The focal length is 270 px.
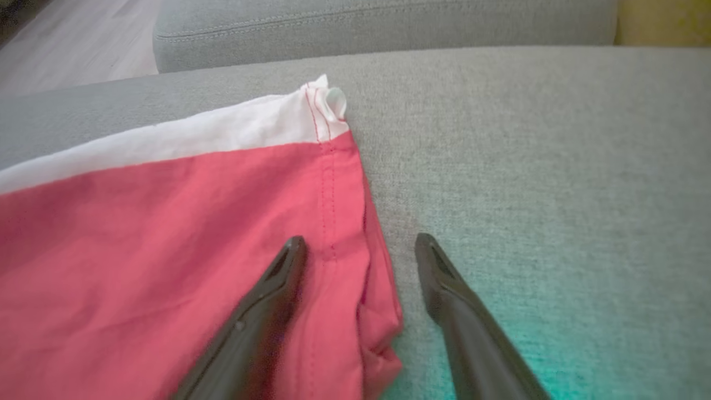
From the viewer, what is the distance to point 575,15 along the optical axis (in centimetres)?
25.1

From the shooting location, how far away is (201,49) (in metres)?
0.323

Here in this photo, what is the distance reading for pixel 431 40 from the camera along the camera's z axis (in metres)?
0.278

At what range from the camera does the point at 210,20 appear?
12.42 inches

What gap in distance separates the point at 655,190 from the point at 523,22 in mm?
255

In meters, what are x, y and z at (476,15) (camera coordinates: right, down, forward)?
(0.117, -0.201, 0.260)

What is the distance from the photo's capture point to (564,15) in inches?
9.93

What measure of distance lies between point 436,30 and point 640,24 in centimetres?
20.7

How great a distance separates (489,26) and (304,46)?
19.2 centimetres

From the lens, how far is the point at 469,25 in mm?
266

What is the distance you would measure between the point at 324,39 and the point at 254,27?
0.081 metres

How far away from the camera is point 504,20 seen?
0.853 feet

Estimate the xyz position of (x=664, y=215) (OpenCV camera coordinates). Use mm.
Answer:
(104, -3, 88)

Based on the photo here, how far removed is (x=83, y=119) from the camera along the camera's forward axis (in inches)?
7.70

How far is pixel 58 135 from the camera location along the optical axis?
0.188 meters

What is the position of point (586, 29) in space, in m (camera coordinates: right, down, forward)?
(0.227, -0.191, 0.258)
